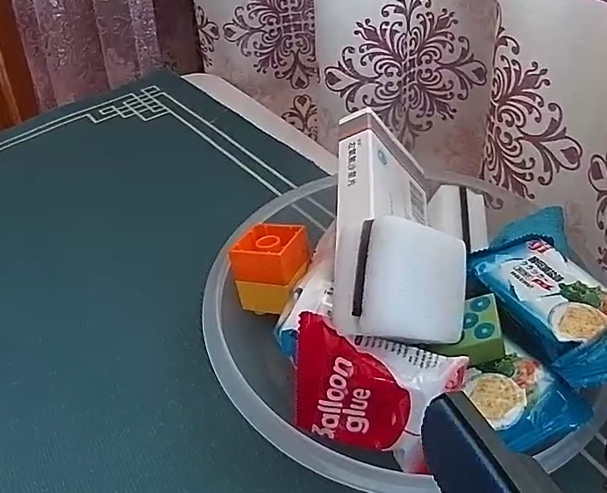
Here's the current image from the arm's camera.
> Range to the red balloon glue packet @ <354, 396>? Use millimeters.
About 212 millimeters
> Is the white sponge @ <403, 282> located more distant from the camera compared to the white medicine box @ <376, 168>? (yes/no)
No
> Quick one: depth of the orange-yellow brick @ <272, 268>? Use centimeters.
About 27.3 centimeters
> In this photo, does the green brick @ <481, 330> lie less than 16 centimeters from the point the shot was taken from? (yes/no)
No
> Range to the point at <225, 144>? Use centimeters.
About 45.4 centimeters
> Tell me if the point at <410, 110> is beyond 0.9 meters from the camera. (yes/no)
No
